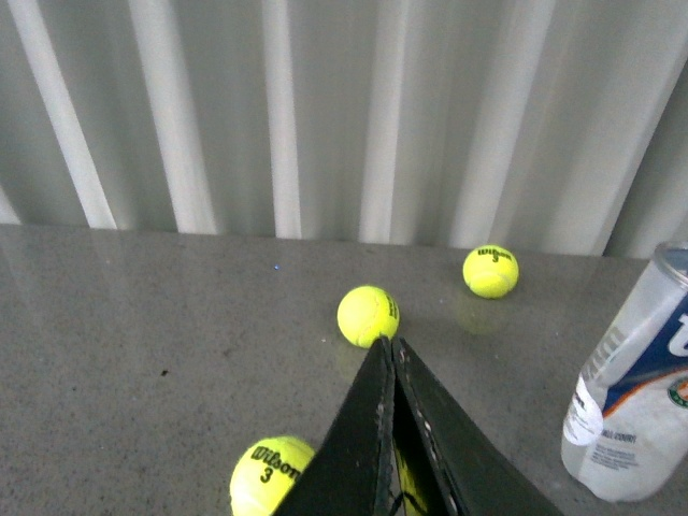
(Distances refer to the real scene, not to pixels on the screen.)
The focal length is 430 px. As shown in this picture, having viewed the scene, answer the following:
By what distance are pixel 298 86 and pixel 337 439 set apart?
54.2 centimetres

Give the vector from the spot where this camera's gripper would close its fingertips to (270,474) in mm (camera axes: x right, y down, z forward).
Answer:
(-58, 119, 184)

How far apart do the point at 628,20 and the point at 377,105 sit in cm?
31.0

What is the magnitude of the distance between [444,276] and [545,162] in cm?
22.2

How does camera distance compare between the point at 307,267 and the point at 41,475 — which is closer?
the point at 41,475

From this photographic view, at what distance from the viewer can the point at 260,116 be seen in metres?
0.587

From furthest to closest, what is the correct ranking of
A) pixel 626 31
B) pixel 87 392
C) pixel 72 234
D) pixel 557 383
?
pixel 72 234
pixel 626 31
pixel 557 383
pixel 87 392

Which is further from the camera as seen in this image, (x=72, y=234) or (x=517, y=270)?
(x=72, y=234)

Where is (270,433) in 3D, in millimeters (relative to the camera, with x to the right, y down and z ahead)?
(-65, 151, 380)

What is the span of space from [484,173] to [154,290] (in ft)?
1.564

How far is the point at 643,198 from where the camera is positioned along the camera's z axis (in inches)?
25.10

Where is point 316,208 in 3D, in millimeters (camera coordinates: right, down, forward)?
(-41, -86, 657)

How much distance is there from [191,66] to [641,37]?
0.551m

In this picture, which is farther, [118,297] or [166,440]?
[118,297]

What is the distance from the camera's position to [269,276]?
586 mm

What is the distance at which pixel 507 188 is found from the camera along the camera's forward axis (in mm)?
621

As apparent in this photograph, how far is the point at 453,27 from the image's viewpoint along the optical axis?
51.7 centimetres

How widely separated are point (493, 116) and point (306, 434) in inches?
18.10

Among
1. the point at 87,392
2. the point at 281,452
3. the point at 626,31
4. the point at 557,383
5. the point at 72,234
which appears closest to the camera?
the point at 281,452

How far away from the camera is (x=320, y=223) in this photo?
67.6cm

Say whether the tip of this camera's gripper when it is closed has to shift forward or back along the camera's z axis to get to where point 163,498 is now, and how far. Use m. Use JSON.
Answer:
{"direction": "forward", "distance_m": 0.227}

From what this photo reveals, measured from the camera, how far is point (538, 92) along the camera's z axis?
0.548m

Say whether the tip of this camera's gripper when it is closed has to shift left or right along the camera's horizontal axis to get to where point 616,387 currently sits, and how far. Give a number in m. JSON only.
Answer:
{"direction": "right", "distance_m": 0.182}

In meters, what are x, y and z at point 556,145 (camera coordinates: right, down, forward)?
(0.301, -0.168, 0.603)

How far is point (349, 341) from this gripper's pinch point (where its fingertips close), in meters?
0.369

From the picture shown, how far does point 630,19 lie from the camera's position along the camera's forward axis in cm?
50.5

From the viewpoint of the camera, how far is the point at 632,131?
1.846 ft
